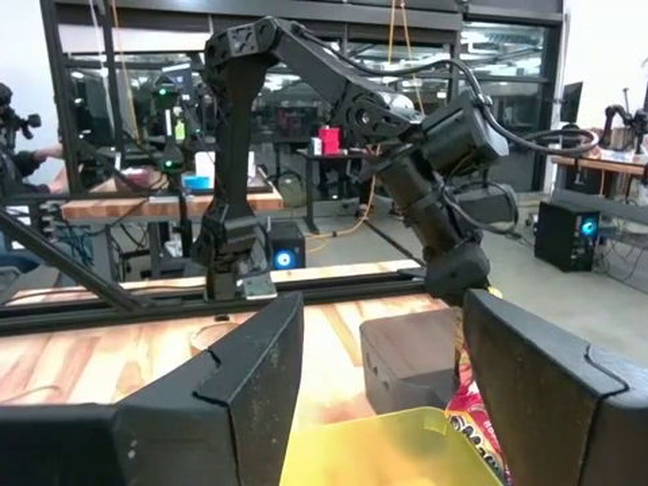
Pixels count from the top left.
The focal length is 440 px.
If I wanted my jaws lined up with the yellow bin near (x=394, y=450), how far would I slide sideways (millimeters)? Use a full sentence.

The side-to-side move that centers the gripper on the yellow bin near (x=394, y=450) is 26 millimeters right.

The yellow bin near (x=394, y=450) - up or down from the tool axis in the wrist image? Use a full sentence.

In my own camera frame, to point at the yellow bin near (x=394, y=450) I have to go down.

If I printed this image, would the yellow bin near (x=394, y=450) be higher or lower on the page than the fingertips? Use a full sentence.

The yellow bin near (x=394, y=450) is lower in the image.

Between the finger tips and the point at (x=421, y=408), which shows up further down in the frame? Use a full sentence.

The point at (x=421, y=408) is further down in the frame.

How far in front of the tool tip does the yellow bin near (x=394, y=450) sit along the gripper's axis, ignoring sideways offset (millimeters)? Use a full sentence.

Moving straight along its axis, the tool tip reaches the level of the yellow bin near (x=394, y=450) after 192 millimeters.

